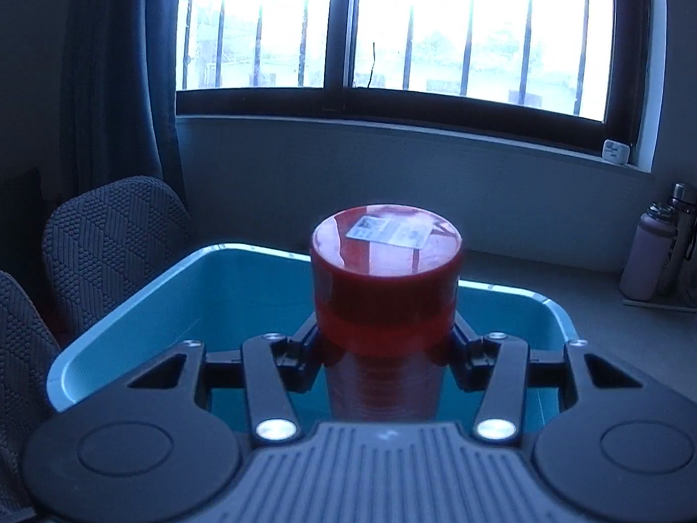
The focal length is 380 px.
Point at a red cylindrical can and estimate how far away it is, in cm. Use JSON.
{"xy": [386, 264], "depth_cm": 9.1}
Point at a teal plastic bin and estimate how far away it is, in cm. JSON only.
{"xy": [229, 293], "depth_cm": 32.6}
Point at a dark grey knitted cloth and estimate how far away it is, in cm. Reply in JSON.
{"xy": [112, 239], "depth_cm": 60.0}
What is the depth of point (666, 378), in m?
0.42
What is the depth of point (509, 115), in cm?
83.6
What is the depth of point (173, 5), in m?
0.72
